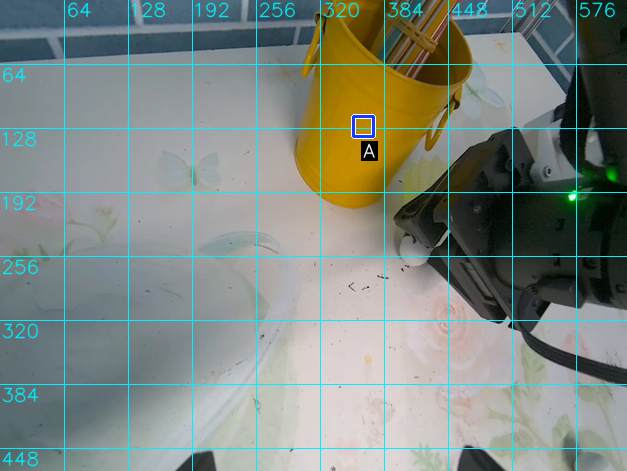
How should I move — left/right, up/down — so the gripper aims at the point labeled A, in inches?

1 inch to the right; 3 inches up

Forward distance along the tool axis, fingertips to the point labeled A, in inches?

roughly 6 inches

